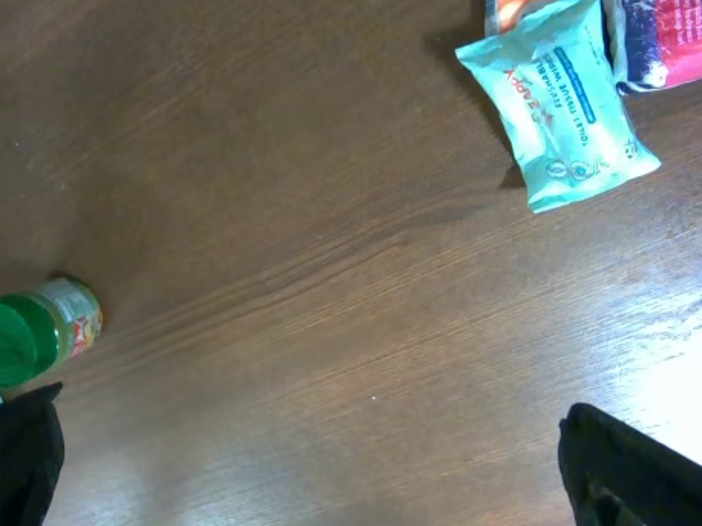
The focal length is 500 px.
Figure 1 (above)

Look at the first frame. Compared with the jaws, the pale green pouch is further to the right in the image.
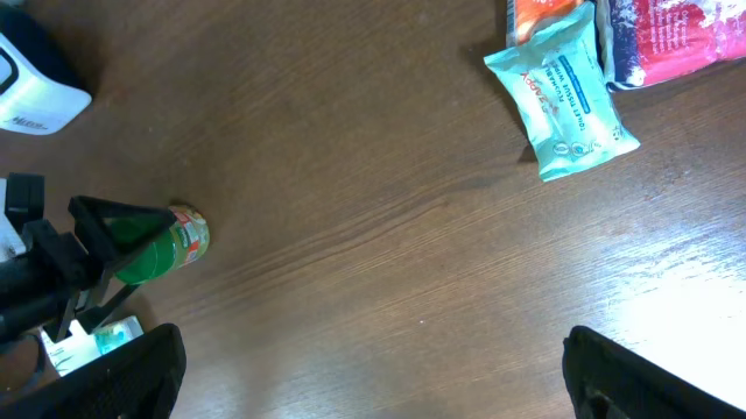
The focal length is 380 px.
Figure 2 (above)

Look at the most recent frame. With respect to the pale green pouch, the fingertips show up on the left side of the frame.
